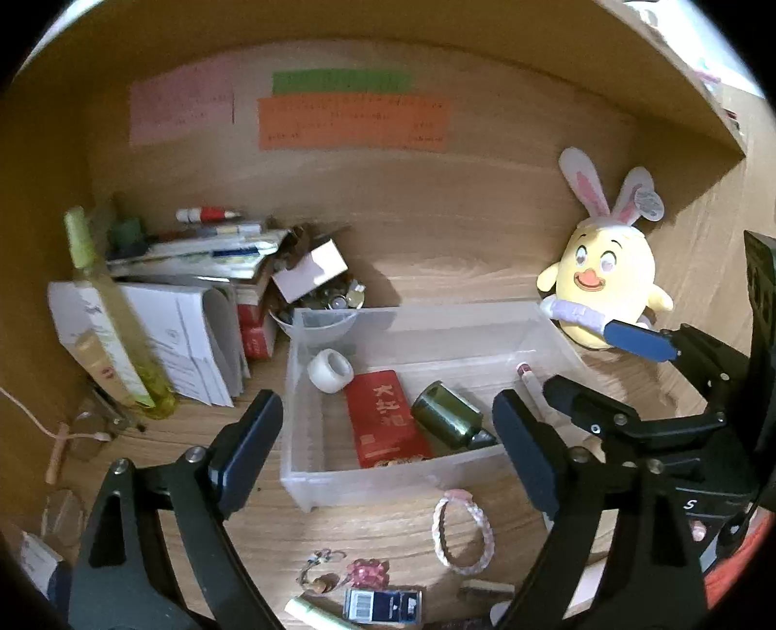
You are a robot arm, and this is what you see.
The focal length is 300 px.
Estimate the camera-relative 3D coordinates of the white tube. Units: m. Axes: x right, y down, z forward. (0.156, 0.081, 0.288)
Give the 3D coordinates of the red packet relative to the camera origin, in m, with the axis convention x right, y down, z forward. (-0.003, 0.094, 0.246)
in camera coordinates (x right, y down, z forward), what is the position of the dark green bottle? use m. (0.050, 0.086, 0.226)
